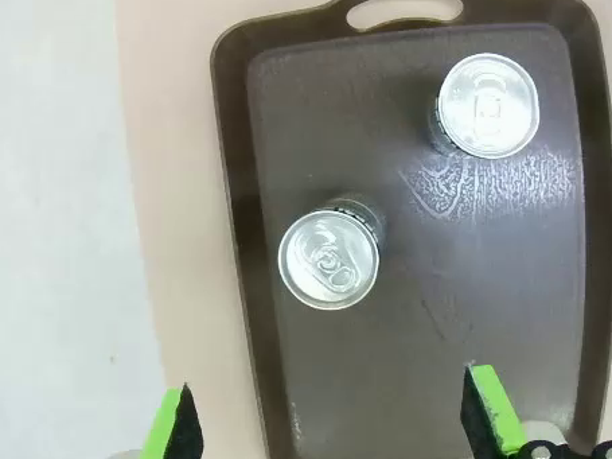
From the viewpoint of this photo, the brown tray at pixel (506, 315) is 35 centimetres away.
